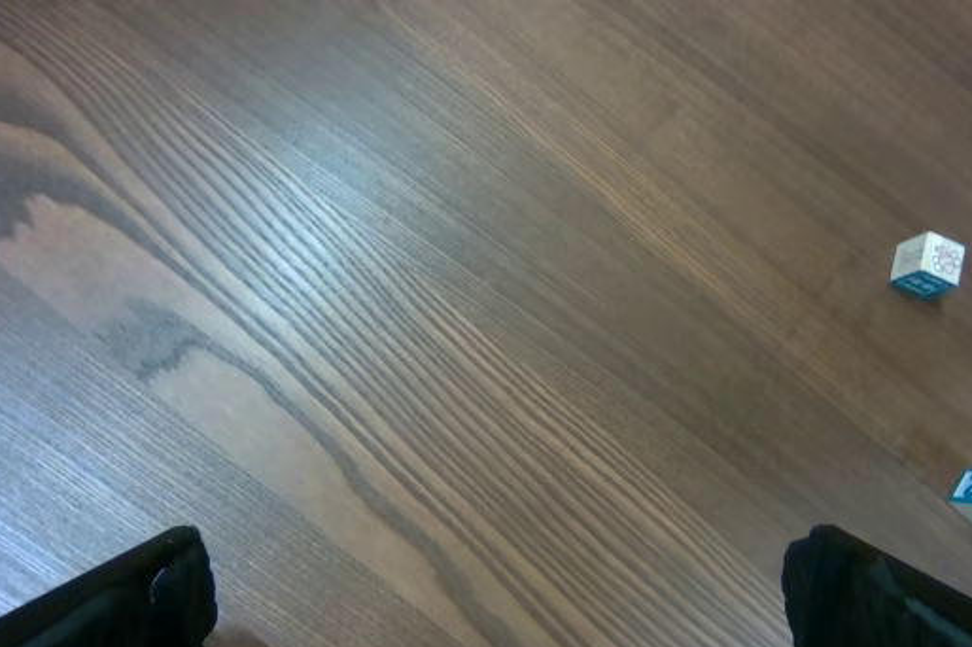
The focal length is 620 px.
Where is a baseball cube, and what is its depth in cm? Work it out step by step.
Position in the image: (929, 258)
Opposite edges: (917, 296), (938, 235)
Size in pixels = √((938 − 917)² + (296 − 235)²) = 65 px
Actual size ≈ 4.4 cm
Distance = focal length × actual size / size in pixels = 620 × 4.4 / 65 = 42.0 cm
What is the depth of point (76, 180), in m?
0.364
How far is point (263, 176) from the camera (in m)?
0.382
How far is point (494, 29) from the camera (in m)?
0.427
